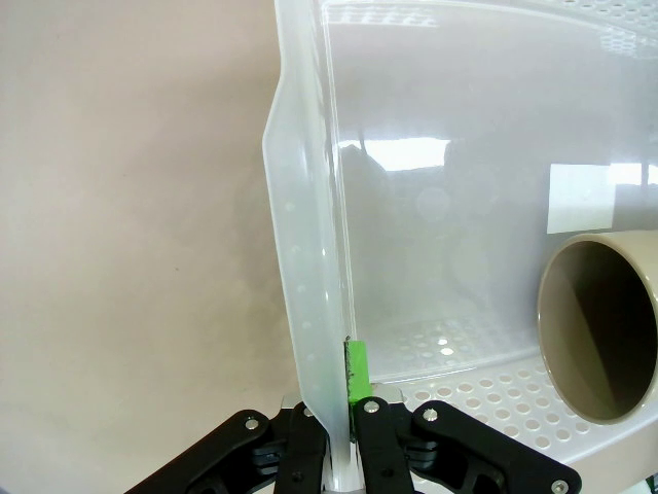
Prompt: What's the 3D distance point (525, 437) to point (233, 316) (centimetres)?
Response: 15.9 cm.

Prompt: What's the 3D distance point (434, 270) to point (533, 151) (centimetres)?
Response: 7.9 cm.

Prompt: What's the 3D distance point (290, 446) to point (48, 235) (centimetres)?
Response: 16.3 cm.

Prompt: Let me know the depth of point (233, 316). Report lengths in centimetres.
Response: 17.9 cm.

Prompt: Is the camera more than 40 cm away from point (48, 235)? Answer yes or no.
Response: No.

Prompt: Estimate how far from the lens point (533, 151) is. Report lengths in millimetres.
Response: 160 mm.

